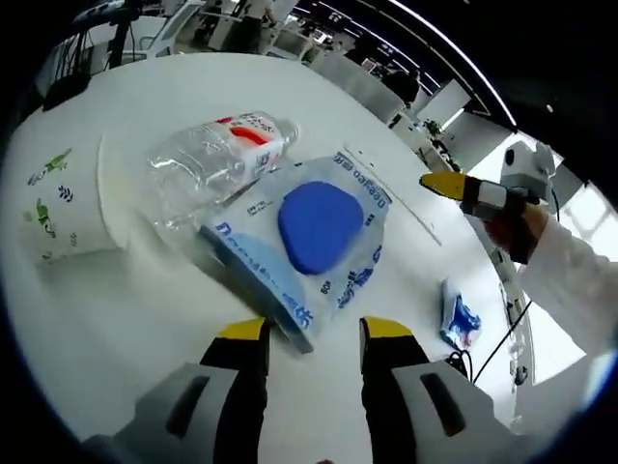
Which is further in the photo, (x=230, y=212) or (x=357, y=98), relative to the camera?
(x=357, y=98)

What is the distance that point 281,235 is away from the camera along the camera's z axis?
0.525 ft

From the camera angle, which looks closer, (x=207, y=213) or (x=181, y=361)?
(x=181, y=361)

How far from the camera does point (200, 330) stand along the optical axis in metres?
0.097

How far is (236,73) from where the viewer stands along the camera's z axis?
0.306 m

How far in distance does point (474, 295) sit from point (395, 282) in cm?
38.9

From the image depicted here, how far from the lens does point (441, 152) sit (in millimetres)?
2678

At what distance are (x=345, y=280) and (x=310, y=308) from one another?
4.4 centimetres

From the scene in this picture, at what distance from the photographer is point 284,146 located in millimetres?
168

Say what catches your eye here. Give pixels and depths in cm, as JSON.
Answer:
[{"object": "bottle", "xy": [217, 160], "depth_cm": 11.1}, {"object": "blue packet", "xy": [309, 237], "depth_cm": 17.0}]

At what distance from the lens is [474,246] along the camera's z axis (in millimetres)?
693

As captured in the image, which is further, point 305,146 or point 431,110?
point 431,110

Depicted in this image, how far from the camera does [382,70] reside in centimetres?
226.6

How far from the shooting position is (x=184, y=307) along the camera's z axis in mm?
98

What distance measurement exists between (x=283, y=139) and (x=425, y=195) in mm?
480

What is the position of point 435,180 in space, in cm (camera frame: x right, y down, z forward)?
(13.0, -5.3, 18.7)

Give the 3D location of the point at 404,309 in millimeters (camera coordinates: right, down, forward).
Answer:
(103, 93, 209)

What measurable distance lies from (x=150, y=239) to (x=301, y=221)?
122 millimetres
